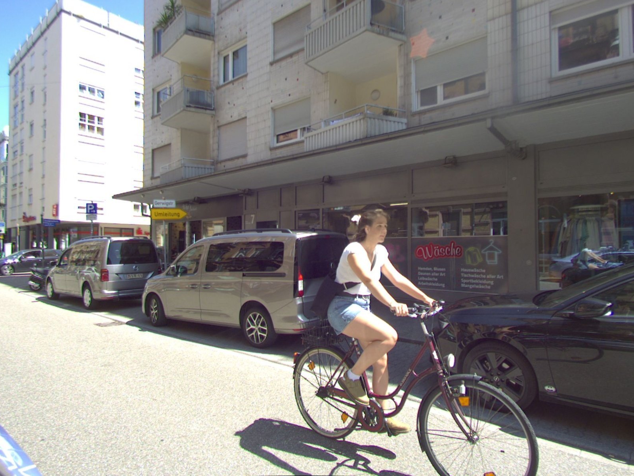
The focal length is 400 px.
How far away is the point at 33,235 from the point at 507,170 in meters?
42.6

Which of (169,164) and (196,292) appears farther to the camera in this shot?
(169,164)

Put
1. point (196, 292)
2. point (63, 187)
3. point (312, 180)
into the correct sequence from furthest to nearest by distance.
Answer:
point (63, 187) > point (312, 180) > point (196, 292)

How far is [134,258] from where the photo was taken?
32.6ft

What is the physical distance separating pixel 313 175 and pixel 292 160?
1.48 meters

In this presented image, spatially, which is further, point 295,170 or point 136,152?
point 136,152

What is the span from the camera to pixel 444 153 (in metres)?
9.03

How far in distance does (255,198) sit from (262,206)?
1.72 ft

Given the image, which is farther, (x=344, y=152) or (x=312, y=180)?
(x=312, y=180)

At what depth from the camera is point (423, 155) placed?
926 cm

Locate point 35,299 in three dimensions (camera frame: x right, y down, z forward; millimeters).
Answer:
(-8937, 1903, 12369)

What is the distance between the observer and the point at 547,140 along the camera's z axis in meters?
7.96

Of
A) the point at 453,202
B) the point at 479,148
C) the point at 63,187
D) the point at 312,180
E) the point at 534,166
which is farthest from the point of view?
the point at 63,187

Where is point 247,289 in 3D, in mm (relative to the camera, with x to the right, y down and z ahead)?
(-1089, 773, 6132)

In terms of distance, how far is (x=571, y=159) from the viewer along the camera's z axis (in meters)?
7.82

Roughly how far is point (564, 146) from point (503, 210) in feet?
25.8

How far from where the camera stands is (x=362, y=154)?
9.25 meters

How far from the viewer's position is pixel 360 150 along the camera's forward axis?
29.6 feet

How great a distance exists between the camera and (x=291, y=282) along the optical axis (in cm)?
567

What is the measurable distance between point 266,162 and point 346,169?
7.15 feet

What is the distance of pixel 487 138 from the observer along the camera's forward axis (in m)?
8.08

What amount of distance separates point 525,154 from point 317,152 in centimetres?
448

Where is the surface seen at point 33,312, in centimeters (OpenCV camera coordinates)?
(-738, 189, 1014)
